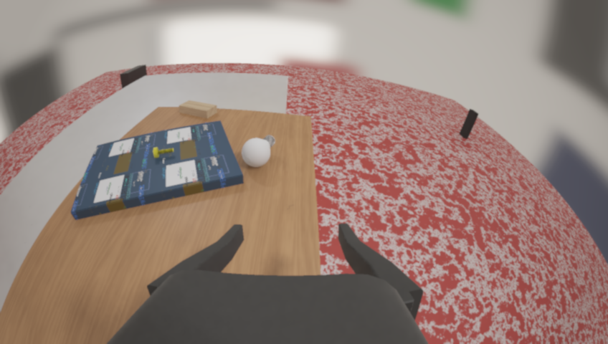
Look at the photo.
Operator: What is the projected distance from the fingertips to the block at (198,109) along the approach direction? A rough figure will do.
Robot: 10 inches
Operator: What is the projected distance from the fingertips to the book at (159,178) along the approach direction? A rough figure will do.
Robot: 4 inches
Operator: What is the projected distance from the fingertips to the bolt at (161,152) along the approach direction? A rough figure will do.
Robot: 5 inches
